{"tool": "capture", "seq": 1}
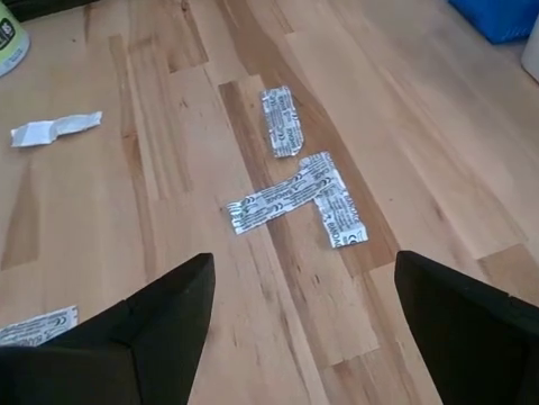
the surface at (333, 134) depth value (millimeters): 325
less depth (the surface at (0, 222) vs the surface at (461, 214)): surface at (461, 214)
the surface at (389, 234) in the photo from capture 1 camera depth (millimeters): 273
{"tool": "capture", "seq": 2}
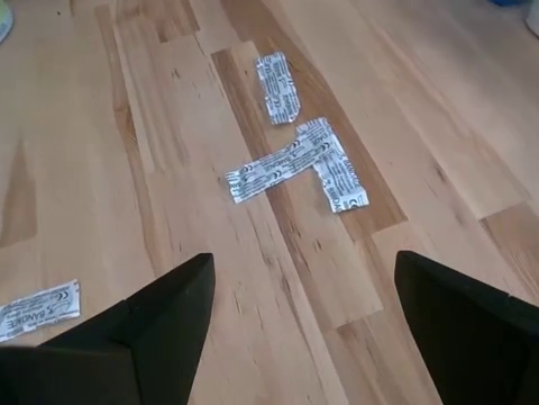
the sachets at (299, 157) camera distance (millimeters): 293
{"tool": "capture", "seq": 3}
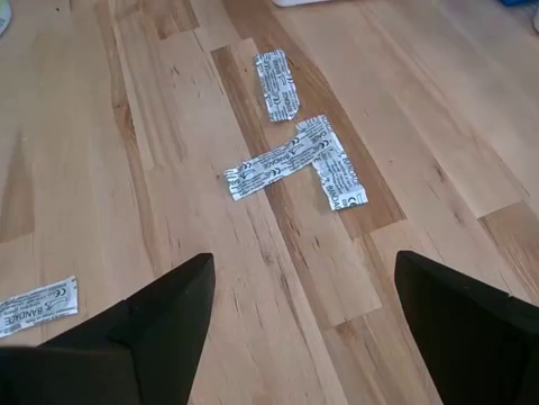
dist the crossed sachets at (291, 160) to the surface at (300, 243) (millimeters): 70
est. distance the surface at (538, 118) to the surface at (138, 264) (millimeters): 329
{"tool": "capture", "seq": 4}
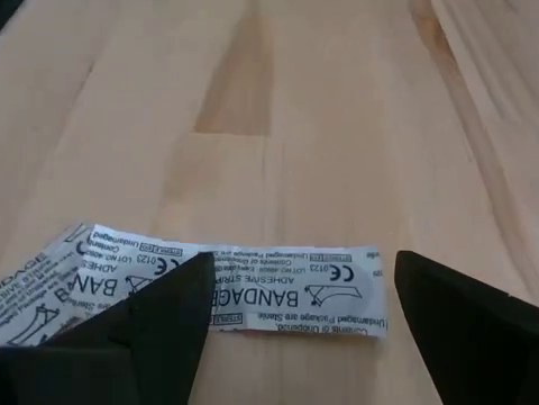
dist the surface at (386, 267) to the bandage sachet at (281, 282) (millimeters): 35
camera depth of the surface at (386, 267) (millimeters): 118
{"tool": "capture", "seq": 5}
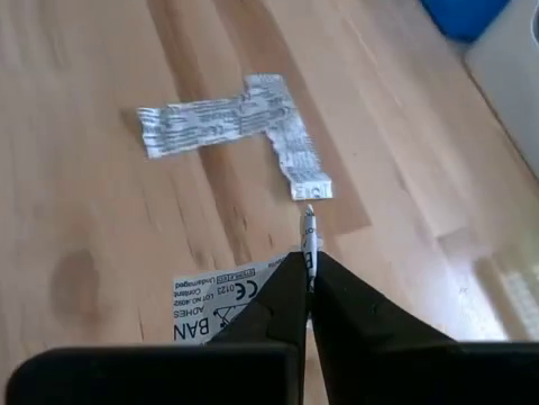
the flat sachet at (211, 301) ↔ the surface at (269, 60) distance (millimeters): 176
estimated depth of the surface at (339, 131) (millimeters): 235
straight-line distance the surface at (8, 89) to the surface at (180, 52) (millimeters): 88
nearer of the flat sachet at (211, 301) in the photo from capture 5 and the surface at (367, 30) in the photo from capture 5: flat sachet at (211, 301) in the photo from capture 5
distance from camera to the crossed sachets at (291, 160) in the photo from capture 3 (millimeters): 291
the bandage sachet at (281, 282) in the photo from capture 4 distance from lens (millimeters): 112
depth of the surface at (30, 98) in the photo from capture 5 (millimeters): 166
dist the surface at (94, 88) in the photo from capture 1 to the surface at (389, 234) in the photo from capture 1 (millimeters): 335
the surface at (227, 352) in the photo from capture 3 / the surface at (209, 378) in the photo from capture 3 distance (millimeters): 19
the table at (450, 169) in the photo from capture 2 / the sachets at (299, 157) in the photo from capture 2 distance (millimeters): 116
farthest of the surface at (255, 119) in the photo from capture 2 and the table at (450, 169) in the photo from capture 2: surface at (255, 119) in the photo from capture 2
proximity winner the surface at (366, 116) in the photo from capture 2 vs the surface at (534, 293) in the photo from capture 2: surface at (534, 293) in the photo from capture 2
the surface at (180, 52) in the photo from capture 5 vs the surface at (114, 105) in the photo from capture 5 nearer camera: surface at (114, 105) in the photo from capture 5
